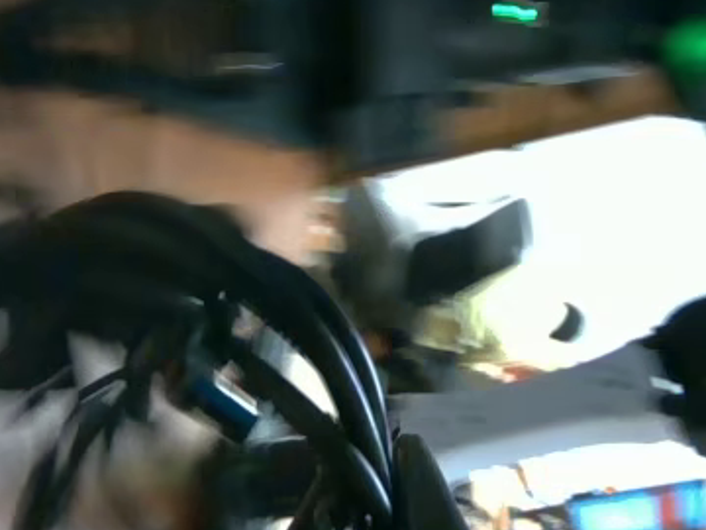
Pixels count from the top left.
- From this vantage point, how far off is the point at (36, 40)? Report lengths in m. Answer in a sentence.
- Along the camera's viewing axis, the point at (36, 40) is 0.163 m out.
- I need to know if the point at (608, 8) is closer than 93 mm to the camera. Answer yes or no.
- No.
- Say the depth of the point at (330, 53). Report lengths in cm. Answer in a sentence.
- The depth of the point at (330, 53) is 17.2 cm.
